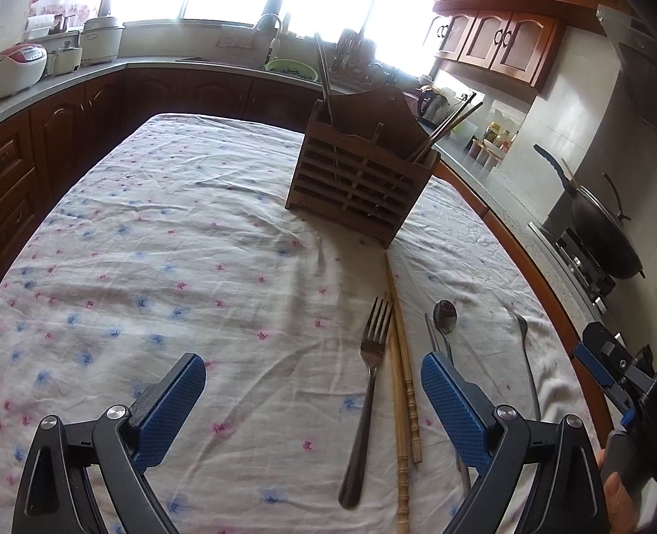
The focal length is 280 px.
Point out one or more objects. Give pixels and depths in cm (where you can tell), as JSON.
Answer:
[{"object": "table", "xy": [166, 251], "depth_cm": 22.4}, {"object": "fork", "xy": [369, 387], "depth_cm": 20.0}, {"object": "wooden slatted utensil holder", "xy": [360, 179], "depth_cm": 30.5}, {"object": "spoon", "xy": [445, 317], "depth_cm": 27.6}, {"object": "wok", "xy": [604, 233]}]

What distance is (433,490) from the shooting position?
5.81 inches

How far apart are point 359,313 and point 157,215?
0.753 feet

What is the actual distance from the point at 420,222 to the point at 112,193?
18.02 inches

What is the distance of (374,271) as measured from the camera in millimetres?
306

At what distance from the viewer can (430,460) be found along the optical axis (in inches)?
6.60

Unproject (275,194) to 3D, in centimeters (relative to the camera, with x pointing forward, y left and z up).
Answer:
(35.3, 6.8, 9.5)

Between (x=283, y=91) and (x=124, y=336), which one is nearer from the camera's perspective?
(x=124, y=336)

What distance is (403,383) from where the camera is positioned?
0.696 feet

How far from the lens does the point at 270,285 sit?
241 millimetres

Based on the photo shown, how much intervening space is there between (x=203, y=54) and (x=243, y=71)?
65.2 cm

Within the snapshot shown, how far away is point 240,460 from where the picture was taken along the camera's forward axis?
132mm

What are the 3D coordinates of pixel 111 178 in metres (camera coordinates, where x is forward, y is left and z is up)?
(0.267, 0.277, 0.118)

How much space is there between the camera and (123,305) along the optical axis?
0.170m

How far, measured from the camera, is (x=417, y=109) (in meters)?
1.395

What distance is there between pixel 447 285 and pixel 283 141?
39.8cm

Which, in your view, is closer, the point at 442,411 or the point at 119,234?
the point at 442,411

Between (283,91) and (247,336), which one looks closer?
(247,336)
